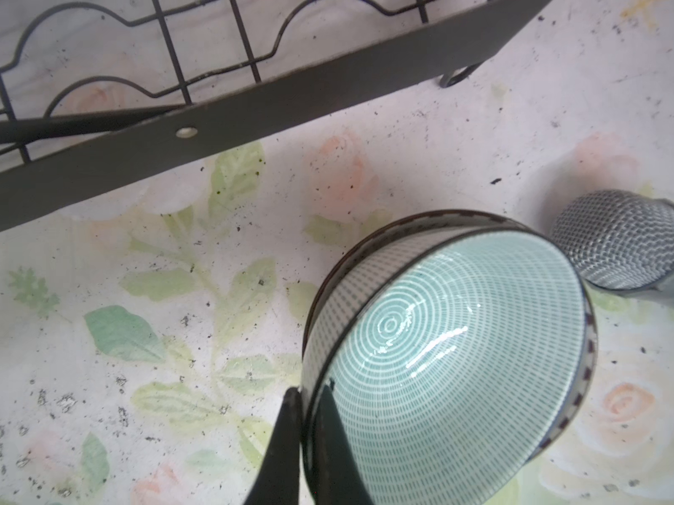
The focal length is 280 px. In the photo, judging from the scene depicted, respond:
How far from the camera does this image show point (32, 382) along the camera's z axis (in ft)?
0.532

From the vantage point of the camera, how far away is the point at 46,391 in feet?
0.536

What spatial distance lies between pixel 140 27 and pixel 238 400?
21.5 cm

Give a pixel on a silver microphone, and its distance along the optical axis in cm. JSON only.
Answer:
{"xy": [623, 240], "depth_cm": 14.6}

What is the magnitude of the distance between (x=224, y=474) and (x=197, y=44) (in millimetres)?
247

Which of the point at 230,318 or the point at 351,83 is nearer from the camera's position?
the point at 351,83

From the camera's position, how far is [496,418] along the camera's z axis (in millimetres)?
131

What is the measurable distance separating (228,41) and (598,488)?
0.344 metres

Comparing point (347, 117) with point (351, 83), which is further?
point (347, 117)

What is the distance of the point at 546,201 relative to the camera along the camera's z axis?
18.5 centimetres

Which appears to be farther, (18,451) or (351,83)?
(18,451)

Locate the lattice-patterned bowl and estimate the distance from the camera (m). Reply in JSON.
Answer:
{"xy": [453, 349], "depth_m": 0.138}

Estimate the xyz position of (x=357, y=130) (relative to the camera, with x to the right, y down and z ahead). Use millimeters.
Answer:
(11, -69, 169)

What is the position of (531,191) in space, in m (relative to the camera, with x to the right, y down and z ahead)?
(0.115, -0.035, 0.183)

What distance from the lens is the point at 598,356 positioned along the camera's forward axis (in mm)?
197

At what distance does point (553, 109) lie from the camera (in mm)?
180

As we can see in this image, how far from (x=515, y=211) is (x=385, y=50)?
130mm

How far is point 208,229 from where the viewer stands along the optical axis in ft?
0.543

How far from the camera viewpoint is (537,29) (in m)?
0.175
